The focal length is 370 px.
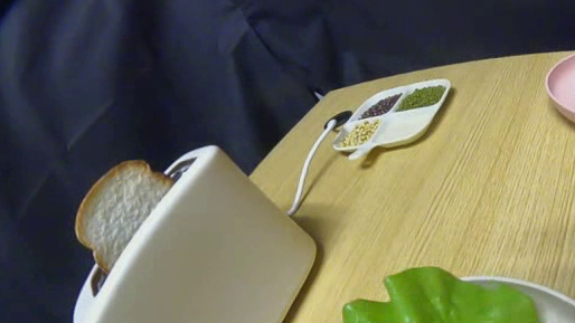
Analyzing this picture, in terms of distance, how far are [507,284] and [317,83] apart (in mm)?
947

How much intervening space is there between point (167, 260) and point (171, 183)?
7.4 cm

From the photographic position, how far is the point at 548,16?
0.47 metres

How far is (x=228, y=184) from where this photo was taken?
0.30 m

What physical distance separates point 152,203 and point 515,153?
0.32 metres

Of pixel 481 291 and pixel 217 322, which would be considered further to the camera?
pixel 217 322

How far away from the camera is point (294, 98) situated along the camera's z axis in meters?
1.06

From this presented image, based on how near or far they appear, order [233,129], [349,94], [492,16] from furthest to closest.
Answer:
[233,129] → [349,94] → [492,16]

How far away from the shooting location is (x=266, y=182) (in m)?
0.64

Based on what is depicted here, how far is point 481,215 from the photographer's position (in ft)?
0.86

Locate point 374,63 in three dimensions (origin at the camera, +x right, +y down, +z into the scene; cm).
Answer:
(19.1, -28.4, 88.2)

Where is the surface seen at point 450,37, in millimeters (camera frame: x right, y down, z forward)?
(292, -302, 663)

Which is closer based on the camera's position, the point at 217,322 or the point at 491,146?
the point at 217,322

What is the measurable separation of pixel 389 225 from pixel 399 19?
586 millimetres

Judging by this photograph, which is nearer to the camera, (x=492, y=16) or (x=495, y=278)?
(x=495, y=278)

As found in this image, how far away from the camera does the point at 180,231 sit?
0.27 metres

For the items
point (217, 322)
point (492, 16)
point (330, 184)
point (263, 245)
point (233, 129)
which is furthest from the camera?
point (233, 129)

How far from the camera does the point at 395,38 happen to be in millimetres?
772

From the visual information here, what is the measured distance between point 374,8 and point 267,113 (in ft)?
1.44

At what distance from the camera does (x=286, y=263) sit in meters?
0.32

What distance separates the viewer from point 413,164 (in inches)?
15.33

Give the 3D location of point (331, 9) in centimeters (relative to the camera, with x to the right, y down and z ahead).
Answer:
(6.1, -42.5, 84.2)

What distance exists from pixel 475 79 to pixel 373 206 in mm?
280
